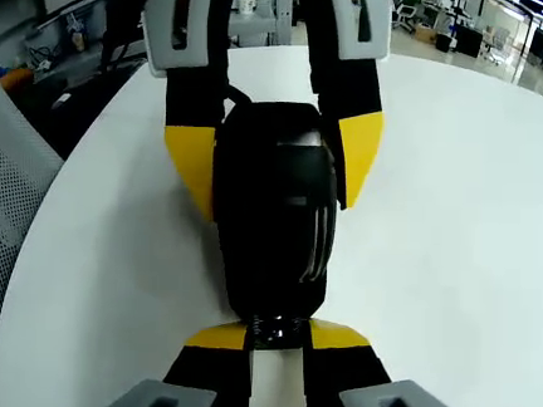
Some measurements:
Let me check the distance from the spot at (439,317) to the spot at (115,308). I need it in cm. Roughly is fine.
19 cm
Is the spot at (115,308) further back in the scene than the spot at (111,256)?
No
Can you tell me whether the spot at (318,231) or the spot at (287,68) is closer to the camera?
The spot at (318,231)
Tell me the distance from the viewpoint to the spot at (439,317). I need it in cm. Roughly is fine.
12 cm
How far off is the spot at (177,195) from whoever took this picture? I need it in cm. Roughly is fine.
19 cm
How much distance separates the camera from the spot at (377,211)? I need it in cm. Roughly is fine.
18 cm
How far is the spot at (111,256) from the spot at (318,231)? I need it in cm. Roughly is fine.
14 cm
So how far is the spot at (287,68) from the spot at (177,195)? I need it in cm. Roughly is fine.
25 cm
